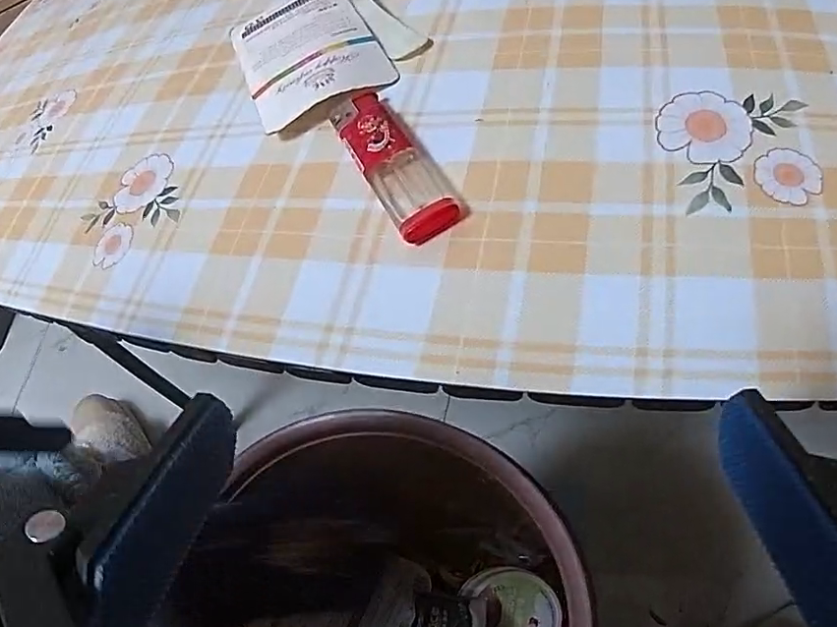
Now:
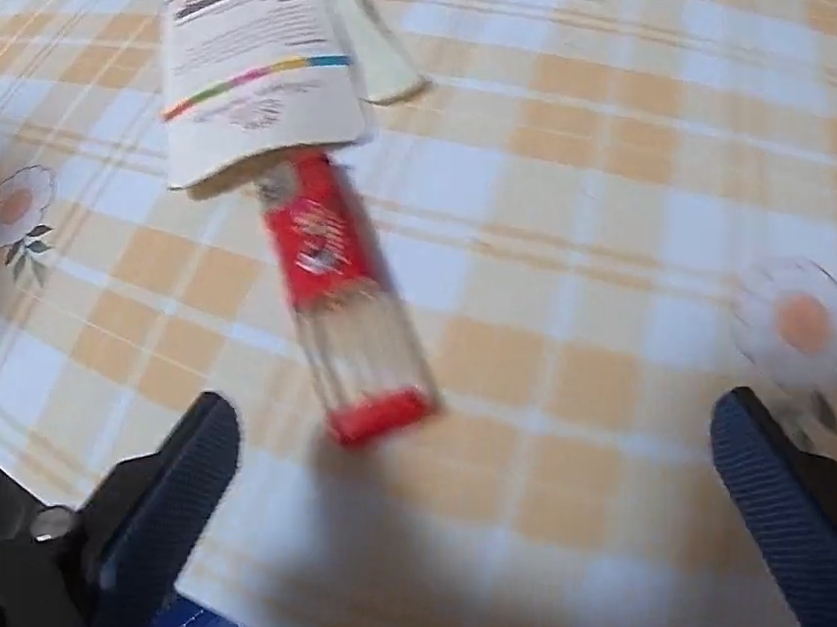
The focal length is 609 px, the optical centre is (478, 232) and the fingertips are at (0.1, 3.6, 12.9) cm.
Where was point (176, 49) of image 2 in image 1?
[248, 56]
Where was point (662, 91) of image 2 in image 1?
[592, 14]
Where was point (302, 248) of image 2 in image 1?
[367, 140]
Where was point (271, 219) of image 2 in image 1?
[343, 131]
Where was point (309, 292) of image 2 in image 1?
[376, 163]
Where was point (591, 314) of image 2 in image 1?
[557, 145]
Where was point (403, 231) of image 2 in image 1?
[428, 125]
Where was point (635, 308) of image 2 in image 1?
[586, 136]
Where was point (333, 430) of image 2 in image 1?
[403, 235]
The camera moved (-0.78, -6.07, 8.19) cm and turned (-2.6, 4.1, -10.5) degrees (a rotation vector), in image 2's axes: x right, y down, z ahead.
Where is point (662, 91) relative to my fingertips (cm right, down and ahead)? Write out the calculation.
In image 1: (592, 14)
Lens distortion: too large to triangulate
Depth ≈ 19.4 cm
Right of the camera ≈ 6.2 cm
Down from the camera ≈ -4.7 cm
From the fingertips = (right, down, depth) − fingertips = (6.2, -4.7, 19.4) − (0.1, 3.6, 12.9) = (6.1, -8.3, 6.5) cm
Between the fingers? no
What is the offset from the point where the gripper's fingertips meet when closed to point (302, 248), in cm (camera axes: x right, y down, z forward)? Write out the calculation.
In image 1: (367, 140)
Lens distortion: small
Corrected for the turn = (367, 140) rotated by (2.6, -4.1, 10.5) degrees = (342, 87)
Disparity in y = 87 − 248 = -161 px
Pixels from centre = 87 − 232 = -145 px
Depth = (focal length × move down − pixels from centre × move ahead) / disparity = (609 × (-6.07) − (-145) × 8.19) / (-161) = (-3696.63 − (-1187.55)) / (-161) = -2509.08 / (-161) = 15.6 cm
Right of the camera = (x − centre x) × depth / focal length = (302 − 478) × 15.6 / 609 = -4.5 cm
Down from the camera = (y − centre y) × depth / focal length = (248 − 232) × 15.6 / 609 = 0.4 cm
From the fingertips = (right, down, depth) − fingertips = (-4.5, 0.4, 15.6) − (0.1, 3.6, 12.9) = (-4.6, -3.2, 2.7) cm
Between the fingers? no
